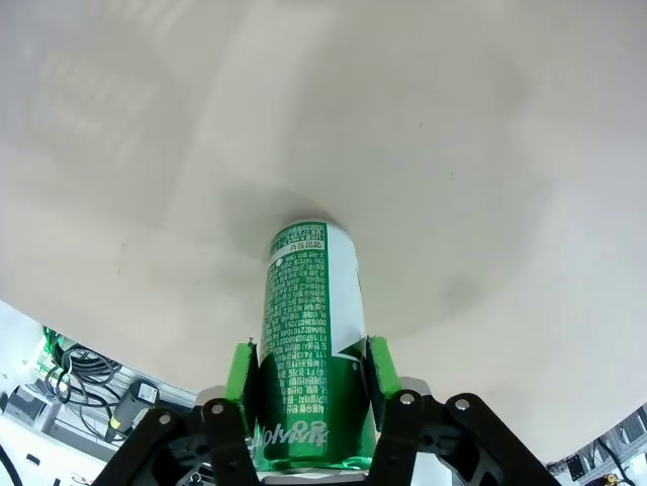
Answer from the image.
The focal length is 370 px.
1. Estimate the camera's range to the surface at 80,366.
Close to 0.479m.
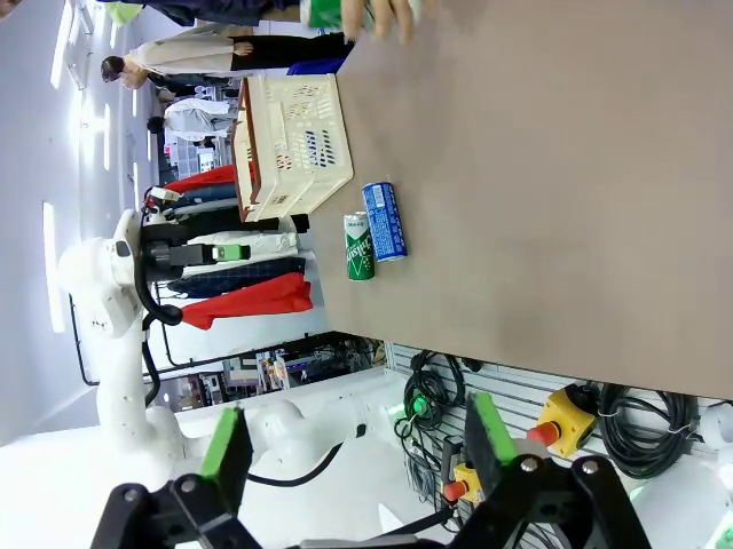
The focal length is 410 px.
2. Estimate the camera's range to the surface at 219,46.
Close to 2.274m.
